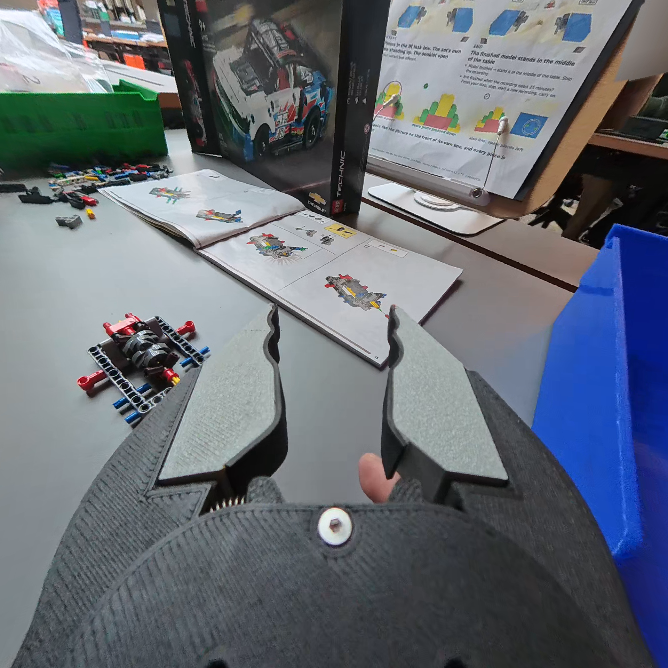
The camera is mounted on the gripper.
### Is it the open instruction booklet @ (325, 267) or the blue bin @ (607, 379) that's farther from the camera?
The open instruction booklet.

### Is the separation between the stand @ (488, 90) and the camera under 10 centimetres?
No.

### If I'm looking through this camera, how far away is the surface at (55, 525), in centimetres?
14.7 centimetres.

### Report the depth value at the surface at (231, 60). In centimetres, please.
46.0 centimetres.

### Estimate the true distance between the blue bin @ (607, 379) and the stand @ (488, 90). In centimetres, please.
40.8 centimetres.

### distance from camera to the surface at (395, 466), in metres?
0.075 metres.

